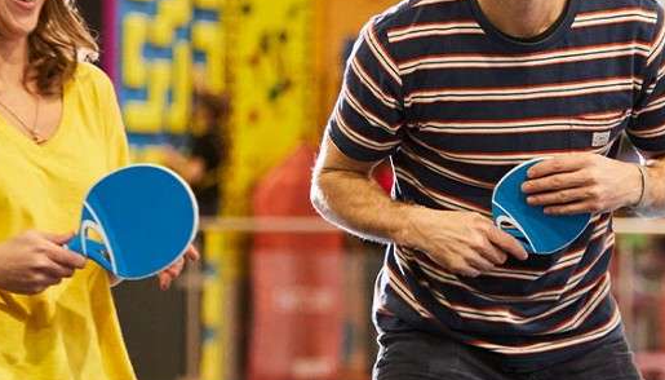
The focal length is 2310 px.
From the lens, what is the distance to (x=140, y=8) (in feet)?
38.1

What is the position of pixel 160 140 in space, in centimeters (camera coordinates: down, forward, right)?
(-25, 1188, -87)

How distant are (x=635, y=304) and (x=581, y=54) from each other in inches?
310

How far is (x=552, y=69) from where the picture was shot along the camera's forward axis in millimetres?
3885

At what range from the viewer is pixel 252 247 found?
11.3 meters

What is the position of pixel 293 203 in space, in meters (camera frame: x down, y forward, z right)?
(0.07, 12.34, -0.20)

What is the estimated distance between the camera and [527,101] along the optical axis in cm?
388

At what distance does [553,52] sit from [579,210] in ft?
1.03

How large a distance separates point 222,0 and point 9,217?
8.96 meters

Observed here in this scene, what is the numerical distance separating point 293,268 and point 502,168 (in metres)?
7.34

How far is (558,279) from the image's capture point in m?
3.91

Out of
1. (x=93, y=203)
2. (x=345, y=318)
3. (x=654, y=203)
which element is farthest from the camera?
(x=345, y=318)

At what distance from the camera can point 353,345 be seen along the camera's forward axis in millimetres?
11207

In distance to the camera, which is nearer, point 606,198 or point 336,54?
point 606,198

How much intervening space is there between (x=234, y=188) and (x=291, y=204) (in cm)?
31

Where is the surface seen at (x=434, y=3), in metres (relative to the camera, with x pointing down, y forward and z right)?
(-0.32, 3.94, 0.17)

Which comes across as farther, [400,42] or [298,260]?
[298,260]

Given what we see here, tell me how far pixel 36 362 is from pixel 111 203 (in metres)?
0.26

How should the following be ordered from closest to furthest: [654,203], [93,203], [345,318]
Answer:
[93,203] → [654,203] → [345,318]

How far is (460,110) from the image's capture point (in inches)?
153

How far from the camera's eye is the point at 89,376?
3.51 metres

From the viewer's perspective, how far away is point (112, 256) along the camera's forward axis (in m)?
3.36

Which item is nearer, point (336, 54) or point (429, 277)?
point (429, 277)
